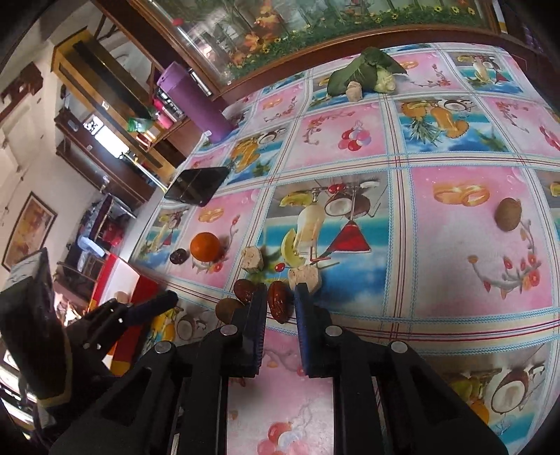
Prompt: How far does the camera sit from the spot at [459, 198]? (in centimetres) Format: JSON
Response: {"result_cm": 12.4}

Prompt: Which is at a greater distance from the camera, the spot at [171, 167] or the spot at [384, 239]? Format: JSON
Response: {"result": "spot at [171, 167]"}

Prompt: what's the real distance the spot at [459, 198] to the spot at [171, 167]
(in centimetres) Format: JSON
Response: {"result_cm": 235.0}

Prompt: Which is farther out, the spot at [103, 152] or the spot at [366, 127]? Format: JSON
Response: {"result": "spot at [103, 152]"}

